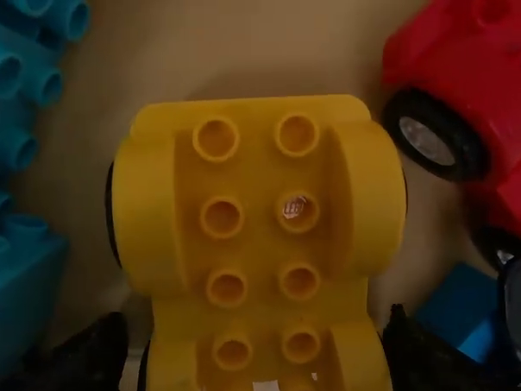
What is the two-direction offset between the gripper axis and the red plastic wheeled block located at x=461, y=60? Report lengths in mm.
45 right, 70 up
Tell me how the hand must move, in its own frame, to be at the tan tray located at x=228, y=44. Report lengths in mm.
7 left, 73 up, 26 forward
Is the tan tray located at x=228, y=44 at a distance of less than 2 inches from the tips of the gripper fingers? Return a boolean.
false
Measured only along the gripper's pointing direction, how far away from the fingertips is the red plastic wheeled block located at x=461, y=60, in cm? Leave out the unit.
0.9
